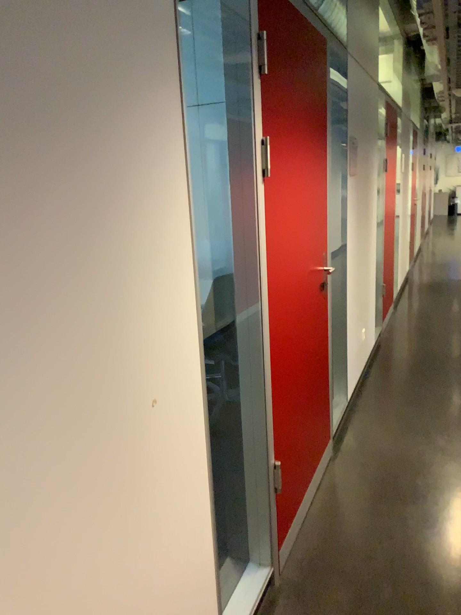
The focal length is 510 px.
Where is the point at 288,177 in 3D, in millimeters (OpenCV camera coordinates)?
(222, -466, 1932)

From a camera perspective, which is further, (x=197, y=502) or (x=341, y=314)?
(x=341, y=314)

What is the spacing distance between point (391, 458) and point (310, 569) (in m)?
0.93

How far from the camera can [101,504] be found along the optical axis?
36.2 inches

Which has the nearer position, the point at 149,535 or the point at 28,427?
the point at 28,427

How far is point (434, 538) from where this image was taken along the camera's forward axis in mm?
2115

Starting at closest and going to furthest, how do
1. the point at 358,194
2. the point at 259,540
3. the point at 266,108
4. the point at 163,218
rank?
the point at 163,218
the point at 266,108
the point at 259,540
the point at 358,194

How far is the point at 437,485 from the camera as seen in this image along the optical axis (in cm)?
245

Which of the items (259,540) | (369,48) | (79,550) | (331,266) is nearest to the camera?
(79,550)

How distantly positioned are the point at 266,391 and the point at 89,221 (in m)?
1.13

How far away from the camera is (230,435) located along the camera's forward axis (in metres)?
1.88

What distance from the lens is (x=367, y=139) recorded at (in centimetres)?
344

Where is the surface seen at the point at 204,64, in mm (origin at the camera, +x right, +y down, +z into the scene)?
(-78, -728, 1573)

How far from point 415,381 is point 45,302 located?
339 centimetres

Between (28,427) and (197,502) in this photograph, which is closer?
(28,427)

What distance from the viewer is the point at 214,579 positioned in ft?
4.83

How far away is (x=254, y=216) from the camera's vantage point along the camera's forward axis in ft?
5.42

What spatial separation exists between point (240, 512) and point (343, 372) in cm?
140

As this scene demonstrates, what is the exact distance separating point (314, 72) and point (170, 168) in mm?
1409

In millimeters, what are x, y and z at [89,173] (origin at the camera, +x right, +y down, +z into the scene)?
(-234, -213, 848)

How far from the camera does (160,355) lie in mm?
1100

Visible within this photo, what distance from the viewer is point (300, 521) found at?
7.39 feet

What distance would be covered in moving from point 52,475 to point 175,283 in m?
0.49
